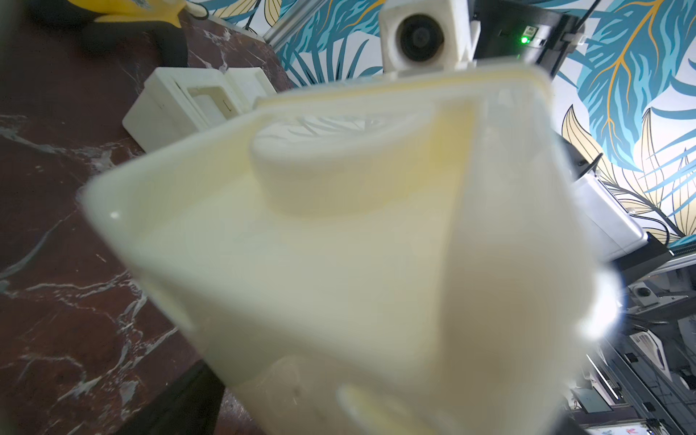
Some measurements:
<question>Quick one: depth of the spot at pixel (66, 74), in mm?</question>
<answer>approximately 220 millimetres</answer>
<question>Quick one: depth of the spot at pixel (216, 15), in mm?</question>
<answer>approximately 508 millimetres</answer>
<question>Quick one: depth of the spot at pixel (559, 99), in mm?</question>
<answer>approximately 609 millimetres</answer>
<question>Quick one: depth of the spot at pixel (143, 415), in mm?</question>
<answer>approximately 63 millimetres</answer>
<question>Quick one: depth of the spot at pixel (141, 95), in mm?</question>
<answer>approximately 225 millimetres</answer>
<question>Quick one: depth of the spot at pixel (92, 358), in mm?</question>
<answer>approximately 167 millimetres</answer>
